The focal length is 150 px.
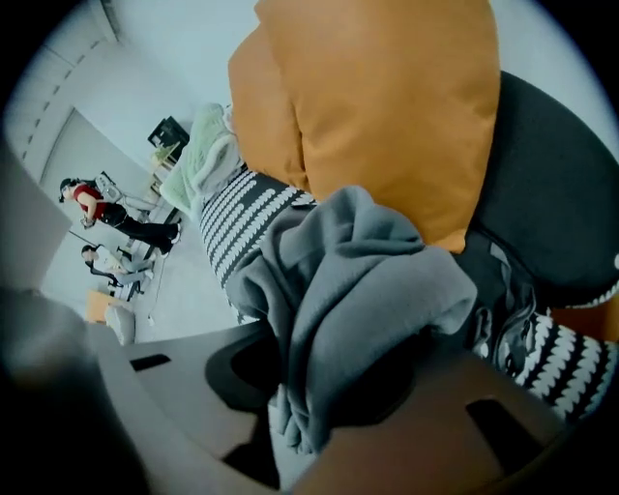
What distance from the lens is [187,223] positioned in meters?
1.58

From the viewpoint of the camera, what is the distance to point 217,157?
0.50 meters

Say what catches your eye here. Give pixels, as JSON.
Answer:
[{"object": "striped seat", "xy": [233, 212]}, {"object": "cloth", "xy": [358, 290]}]

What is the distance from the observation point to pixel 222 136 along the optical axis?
456mm

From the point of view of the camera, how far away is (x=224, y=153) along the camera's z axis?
1.664 ft

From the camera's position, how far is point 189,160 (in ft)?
1.89

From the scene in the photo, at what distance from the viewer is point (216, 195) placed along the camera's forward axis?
61.8cm

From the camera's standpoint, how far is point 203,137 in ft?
1.58

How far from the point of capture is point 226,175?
1.949 feet
